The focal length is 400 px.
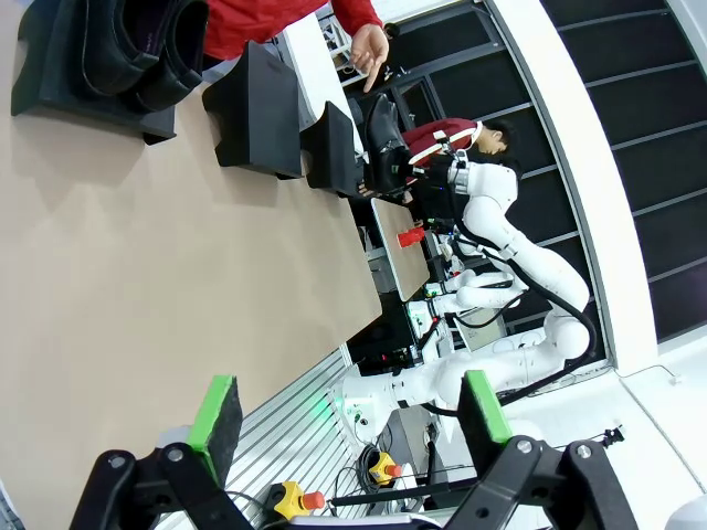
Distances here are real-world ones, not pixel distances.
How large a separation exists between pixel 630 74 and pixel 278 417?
15.094 feet

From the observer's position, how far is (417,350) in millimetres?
2312

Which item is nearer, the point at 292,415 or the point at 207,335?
the point at 207,335

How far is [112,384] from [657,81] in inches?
195.69

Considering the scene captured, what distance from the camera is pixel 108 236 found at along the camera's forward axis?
0.407m

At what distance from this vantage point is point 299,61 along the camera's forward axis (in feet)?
4.288

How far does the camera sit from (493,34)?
399.9 cm

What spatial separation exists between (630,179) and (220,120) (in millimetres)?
4226

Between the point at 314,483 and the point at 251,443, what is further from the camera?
the point at 314,483

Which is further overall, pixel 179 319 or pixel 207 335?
pixel 207 335

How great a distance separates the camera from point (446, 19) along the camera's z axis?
13.745ft

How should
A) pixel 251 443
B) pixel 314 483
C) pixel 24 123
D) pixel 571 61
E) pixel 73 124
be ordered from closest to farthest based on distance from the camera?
1. pixel 24 123
2. pixel 73 124
3. pixel 251 443
4. pixel 314 483
5. pixel 571 61

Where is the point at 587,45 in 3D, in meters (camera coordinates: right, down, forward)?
(2.543, -2.440, 3.323)

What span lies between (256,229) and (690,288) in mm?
4677

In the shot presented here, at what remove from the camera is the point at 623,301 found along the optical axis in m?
3.581

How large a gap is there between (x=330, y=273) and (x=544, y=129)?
13.186ft

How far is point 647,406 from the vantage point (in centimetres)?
278.9

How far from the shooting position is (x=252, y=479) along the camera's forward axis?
69.2 cm

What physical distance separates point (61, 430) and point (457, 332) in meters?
3.288

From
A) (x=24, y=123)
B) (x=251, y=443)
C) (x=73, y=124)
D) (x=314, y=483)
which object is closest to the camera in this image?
(x=24, y=123)

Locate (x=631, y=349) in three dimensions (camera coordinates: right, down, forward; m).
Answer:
(3.048, 0.858, 3.580)

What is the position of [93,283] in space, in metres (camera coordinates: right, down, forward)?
(-0.280, 0.013, 0.371)

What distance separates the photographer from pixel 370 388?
1.114 m
